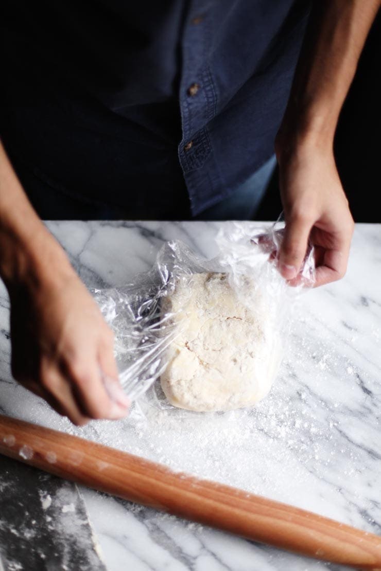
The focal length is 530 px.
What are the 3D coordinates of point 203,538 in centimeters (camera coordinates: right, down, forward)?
(2, 37, 77)

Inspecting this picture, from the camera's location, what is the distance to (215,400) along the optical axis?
30.2 inches

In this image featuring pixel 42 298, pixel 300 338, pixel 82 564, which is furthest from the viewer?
pixel 300 338

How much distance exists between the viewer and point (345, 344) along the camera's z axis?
2.97ft

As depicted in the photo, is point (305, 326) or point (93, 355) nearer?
point (93, 355)

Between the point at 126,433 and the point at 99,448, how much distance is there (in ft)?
0.20

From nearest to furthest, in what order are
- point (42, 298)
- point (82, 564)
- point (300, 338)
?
point (42, 298), point (82, 564), point (300, 338)

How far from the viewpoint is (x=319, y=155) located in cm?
75

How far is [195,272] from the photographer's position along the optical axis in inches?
33.9

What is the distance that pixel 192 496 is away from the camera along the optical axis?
734 millimetres

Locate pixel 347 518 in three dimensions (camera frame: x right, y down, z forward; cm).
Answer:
(24, 35, 79)

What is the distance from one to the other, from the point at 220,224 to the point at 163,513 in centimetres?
50

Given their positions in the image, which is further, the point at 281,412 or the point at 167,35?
the point at 281,412

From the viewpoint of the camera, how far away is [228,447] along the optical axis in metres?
0.81

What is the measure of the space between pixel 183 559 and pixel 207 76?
68 cm

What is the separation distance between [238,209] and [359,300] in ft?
1.14

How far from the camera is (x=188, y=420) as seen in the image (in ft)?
2.67

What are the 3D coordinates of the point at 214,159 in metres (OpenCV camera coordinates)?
(0.04, -0.22, 0.95)

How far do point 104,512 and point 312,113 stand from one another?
65 cm

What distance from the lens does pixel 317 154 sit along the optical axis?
75 centimetres

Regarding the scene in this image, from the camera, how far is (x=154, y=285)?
0.86 m

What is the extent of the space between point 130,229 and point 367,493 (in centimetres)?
58

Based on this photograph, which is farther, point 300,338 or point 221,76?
point 300,338
